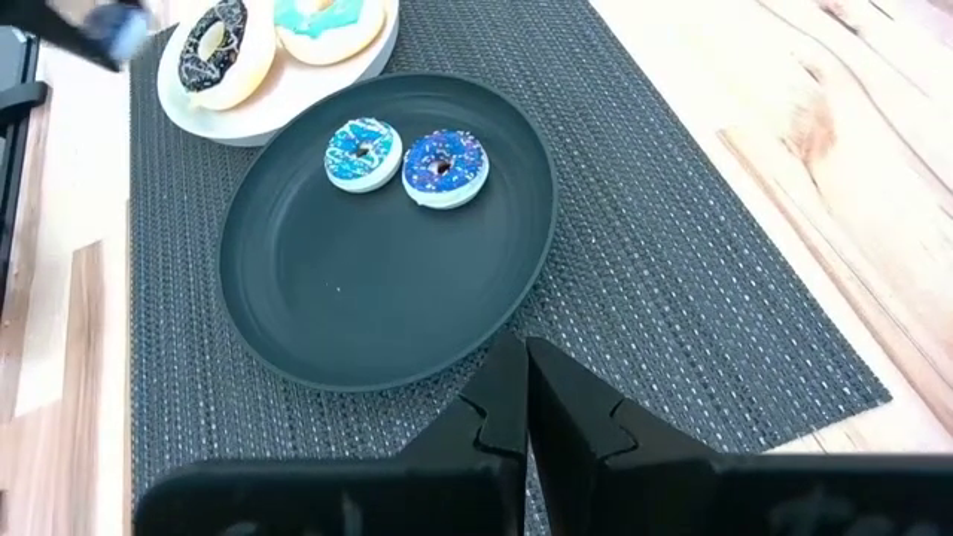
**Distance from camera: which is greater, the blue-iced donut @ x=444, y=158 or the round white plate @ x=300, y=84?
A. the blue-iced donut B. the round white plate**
B

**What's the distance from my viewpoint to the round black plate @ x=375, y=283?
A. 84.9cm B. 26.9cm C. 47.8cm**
B

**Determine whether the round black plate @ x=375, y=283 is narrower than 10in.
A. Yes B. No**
A

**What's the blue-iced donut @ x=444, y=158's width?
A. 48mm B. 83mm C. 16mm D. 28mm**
A

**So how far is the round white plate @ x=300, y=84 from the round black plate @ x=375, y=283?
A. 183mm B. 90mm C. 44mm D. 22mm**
A

